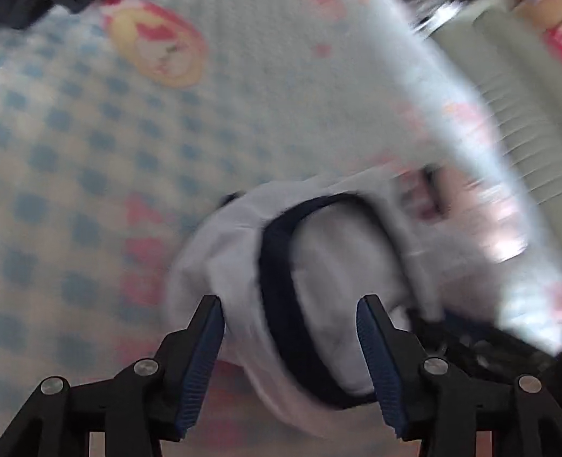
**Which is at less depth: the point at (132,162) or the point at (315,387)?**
point at (315,387)

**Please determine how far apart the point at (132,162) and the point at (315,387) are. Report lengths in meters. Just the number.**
0.158

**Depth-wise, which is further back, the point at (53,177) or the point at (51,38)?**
point at (51,38)

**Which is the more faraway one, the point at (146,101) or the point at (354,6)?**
point at (354,6)

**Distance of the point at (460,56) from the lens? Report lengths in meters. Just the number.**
1.083

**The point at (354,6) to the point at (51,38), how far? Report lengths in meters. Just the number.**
0.829

